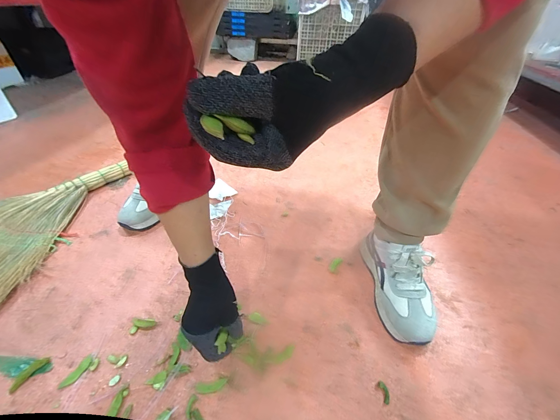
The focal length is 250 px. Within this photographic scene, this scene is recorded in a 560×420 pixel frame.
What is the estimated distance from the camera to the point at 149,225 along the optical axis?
2.063 feet

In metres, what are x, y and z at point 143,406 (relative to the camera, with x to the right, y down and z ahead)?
(-0.192, 0.277, 0.353)

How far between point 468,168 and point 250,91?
1.133 ft

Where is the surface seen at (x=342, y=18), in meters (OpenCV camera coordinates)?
(0.414, -1.264, 1.652)

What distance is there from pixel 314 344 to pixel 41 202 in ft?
2.527

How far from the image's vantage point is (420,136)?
33.7 centimetres

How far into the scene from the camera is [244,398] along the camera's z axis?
37.0cm

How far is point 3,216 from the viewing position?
63.2 cm

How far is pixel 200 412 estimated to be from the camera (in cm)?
35.3

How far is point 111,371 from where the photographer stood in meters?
0.390

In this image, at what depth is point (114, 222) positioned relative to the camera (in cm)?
66.4

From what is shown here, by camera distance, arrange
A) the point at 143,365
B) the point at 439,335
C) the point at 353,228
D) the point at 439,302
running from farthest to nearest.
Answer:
1. the point at 353,228
2. the point at 439,302
3. the point at 439,335
4. the point at 143,365

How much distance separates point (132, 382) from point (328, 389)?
0.972ft

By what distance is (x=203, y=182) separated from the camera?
30.3 cm

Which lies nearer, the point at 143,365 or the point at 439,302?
the point at 143,365

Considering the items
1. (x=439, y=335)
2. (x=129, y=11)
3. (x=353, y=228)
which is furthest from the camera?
(x=353, y=228)

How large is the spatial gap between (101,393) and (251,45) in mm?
2527

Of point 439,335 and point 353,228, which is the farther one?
point 353,228

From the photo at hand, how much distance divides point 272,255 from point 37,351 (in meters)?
0.433

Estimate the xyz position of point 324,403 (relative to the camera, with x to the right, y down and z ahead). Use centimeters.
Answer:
(6.4, 28.2, 36.5)

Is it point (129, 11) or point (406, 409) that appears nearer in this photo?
point (129, 11)

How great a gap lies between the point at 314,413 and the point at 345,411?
0.045 metres

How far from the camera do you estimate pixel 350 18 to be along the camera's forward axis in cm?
164.7
